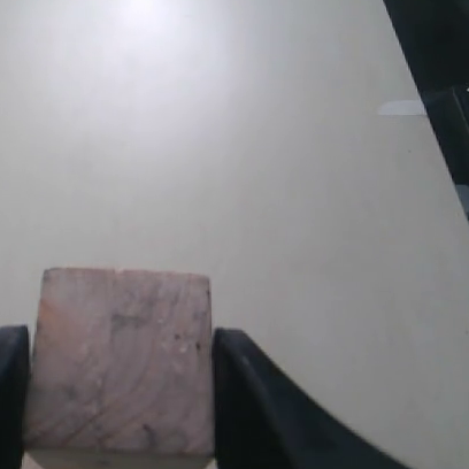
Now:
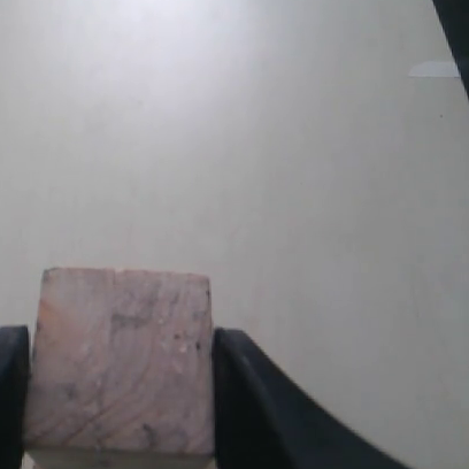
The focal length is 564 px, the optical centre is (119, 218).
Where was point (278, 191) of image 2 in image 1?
[255, 226]
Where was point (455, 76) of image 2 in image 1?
[422, 114]
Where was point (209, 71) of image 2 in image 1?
[188, 112]
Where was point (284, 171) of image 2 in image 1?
[260, 207]
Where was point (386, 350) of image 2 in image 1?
[361, 378]
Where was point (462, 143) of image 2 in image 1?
[429, 177]
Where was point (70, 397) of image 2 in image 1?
on the gripper
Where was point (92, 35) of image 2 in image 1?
[76, 78]
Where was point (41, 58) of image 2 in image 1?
[28, 100]
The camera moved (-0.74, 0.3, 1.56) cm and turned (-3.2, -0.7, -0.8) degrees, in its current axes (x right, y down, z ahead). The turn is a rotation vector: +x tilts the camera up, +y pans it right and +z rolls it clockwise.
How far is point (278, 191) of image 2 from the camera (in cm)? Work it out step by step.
Same point in image 1: (255, 226)
Lens distortion: small
Without the rotation = (255, 226) rotated by (3.2, 0.7, 0.8) degrees = (263, 196)
Shift in x = 263 - 278 = -15 px
Pixels from centre = 263 - 119 = 144 px
Depth = (focal length * move right - pixels from centre * move ahead) / shift = (564 * (-0.74) - 144 * 1.56) / (-15) = (-417.36 - 224.64) / (-15) = -642 / (-15) = 42.8 cm
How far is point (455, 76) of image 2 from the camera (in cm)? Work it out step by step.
Same point in image 1: (422, 114)
Lens distortion: too large to triangulate
Estimated depth: about 48.6 cm
